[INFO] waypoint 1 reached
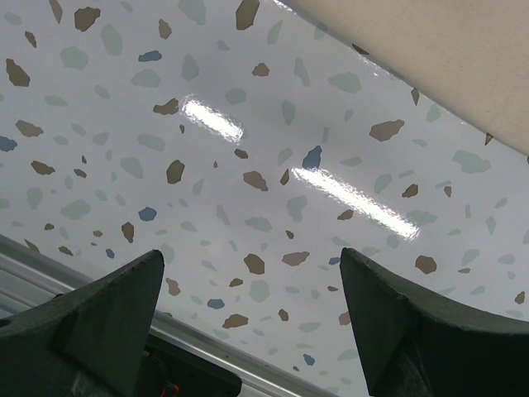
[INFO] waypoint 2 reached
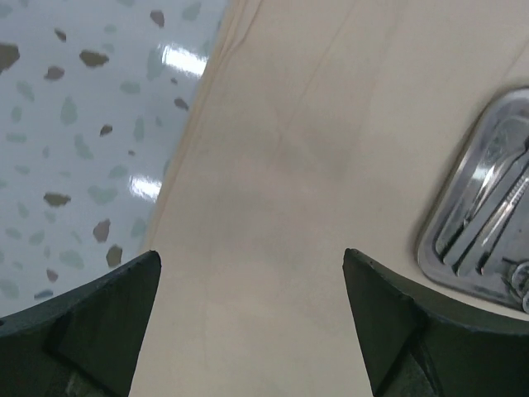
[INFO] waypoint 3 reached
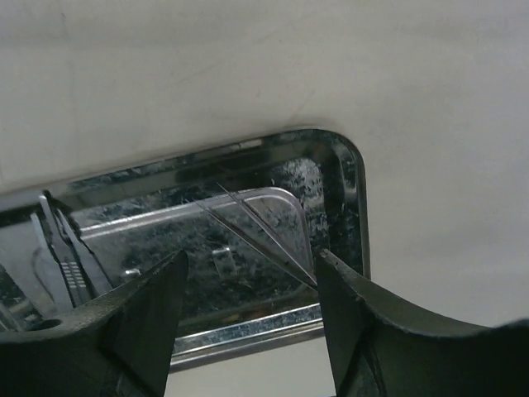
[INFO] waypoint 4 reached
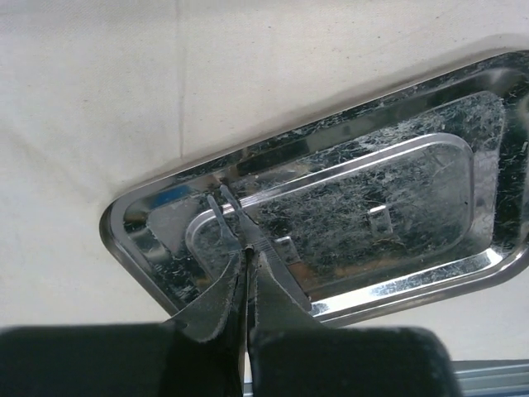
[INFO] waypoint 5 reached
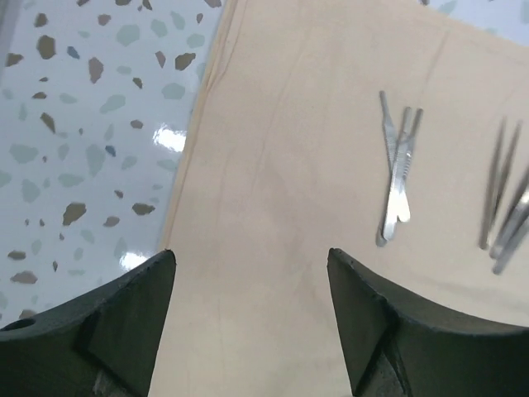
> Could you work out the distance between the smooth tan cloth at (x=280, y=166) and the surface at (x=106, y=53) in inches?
6.9in
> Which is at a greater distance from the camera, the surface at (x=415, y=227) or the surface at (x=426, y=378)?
the surface at (x=415, y=227)
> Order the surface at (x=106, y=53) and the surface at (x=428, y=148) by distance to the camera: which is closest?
the surface at (x=106, y=53)
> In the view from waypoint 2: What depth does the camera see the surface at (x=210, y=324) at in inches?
10.9in
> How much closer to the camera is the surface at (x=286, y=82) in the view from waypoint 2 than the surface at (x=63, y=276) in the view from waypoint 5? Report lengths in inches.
2.0in
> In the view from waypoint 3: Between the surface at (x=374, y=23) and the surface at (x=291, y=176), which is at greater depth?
the surface at (x=291, y=176)
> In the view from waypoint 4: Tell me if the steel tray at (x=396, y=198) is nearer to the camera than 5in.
no
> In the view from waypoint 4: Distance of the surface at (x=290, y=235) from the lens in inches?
7.8in
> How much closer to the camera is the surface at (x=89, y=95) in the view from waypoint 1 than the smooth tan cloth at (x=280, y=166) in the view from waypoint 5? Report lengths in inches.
2.6in
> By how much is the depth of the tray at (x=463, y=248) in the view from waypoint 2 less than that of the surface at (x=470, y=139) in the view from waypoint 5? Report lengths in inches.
2.0in
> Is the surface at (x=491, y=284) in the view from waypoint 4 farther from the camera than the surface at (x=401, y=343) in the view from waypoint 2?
yes
